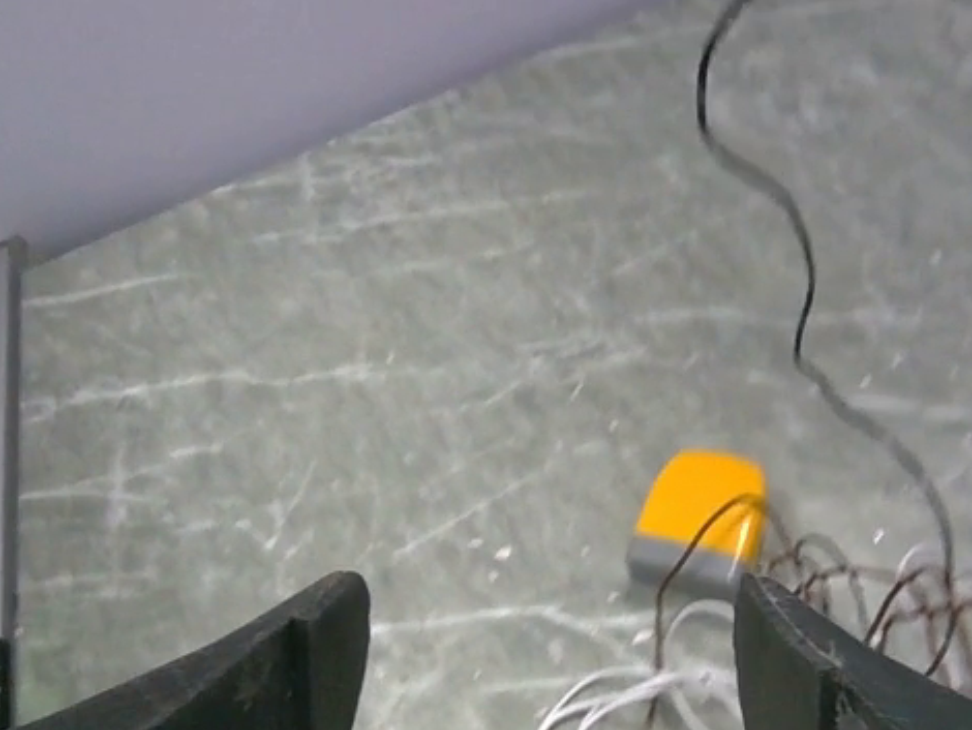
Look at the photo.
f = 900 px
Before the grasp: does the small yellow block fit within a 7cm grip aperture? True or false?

True.

